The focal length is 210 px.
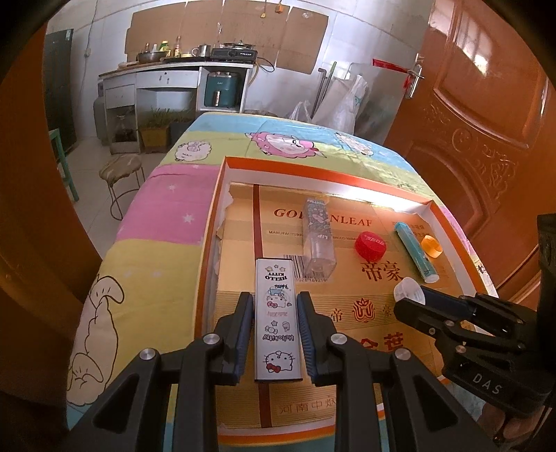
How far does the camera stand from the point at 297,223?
0.199 meters

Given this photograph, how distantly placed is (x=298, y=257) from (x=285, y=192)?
0.300 feet

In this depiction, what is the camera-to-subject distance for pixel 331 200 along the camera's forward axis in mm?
240

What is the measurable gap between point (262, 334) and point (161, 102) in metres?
1.978

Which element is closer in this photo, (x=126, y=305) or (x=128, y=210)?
(x=126, y=305)

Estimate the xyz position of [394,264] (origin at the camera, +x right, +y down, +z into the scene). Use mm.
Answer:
(118, 21, 188)

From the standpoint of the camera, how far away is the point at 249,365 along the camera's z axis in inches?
4.36

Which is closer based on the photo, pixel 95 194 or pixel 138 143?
pixel 95 194

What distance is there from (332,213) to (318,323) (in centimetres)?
15.4

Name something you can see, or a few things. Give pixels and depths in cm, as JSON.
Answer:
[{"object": "Hello Kitty box", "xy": [277, 321], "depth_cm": 11.5}]

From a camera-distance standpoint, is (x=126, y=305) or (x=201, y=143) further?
(x=201, y=143)

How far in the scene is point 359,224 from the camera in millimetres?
222

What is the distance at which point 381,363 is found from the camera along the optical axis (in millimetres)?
66

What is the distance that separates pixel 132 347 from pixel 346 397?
0.122 meters

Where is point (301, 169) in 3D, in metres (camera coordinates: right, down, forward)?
(0.027, -0.079, 0.219)

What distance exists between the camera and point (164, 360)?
66 mm

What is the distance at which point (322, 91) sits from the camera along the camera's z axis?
4.953ft

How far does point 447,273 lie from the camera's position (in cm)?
20.1
